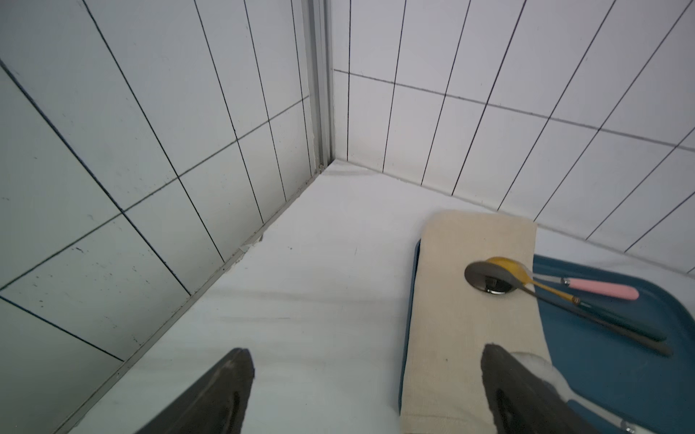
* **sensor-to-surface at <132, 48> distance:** 21.5 centimetres
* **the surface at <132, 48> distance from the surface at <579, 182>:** 55.7 centimetres
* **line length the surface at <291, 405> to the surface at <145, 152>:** 26.9 centimetres
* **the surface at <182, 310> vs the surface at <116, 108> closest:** The surface at <116, 108>
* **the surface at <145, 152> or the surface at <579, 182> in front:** The surface at <145, 152>
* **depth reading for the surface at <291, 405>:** 21.1 centimetres
